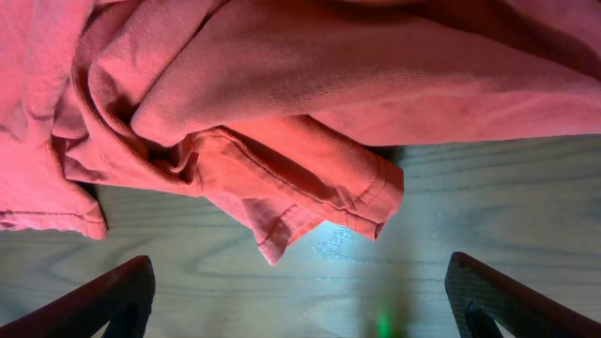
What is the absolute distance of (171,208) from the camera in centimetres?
24.2

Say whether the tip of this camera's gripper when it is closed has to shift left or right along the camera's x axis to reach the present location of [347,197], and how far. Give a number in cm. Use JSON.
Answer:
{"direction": "right", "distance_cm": 2.9}

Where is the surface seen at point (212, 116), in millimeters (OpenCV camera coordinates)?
(-38, -23, 137)

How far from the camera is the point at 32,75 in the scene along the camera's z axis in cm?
17.7

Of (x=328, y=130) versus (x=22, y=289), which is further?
(x=22, y=289)

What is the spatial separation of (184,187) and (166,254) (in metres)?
0.118

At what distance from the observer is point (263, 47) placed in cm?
12.7

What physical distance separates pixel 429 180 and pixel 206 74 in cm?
14.2

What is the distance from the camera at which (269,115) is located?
13.2cm

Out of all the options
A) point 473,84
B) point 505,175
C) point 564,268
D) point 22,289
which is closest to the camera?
point 473,84

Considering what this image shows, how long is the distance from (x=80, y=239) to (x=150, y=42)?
24.0 cm

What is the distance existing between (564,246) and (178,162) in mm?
255

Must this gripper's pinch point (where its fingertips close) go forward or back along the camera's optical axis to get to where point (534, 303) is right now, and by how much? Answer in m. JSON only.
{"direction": "back", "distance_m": 0.032}

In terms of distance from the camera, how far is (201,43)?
0.133 metres

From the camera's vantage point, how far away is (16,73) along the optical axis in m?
0.190

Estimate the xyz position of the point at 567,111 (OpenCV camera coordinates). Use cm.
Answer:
(12.0, -2.5, 13.4)

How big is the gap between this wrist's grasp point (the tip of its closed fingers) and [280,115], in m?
0.068

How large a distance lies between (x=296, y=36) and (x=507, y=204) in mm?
164

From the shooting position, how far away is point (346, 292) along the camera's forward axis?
26.4 centimetres

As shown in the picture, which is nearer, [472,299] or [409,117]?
[472,299]

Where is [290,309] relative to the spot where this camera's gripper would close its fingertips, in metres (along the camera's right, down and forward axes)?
(-0.007, 0.103, 0.200)

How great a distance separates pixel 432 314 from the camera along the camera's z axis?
263 millimetres

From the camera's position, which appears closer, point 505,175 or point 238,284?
point 505,175

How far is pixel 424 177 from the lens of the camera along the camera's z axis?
0.614ft

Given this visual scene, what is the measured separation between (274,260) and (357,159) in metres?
0.103

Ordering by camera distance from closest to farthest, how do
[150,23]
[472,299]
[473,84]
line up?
[472,299] < [473,84] < [150,23]

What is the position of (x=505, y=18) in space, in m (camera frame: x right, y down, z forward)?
(0.090, -0.065, 0.131)
